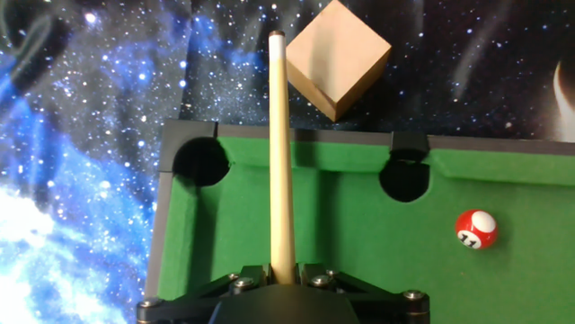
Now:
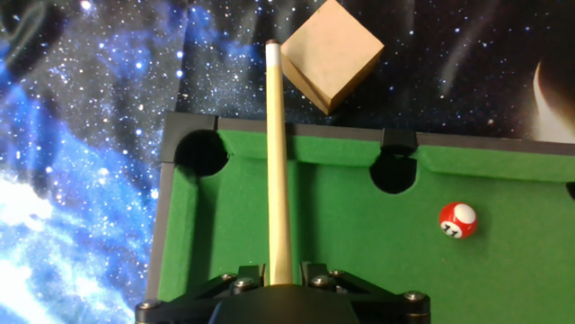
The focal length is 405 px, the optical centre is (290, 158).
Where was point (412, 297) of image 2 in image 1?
on the gripper
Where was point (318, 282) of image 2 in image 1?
on the gripper
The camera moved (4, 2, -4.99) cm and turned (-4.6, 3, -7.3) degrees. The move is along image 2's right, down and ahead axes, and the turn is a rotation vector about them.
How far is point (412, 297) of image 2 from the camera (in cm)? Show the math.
In image 1: it moves with the camera, so can't triangulate
Estimated depth ≈ 12.2 cm
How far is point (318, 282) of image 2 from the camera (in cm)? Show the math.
In image 1: it moves with the camera, so can't triangulate
Estimated depth ≈ 13.8 cm
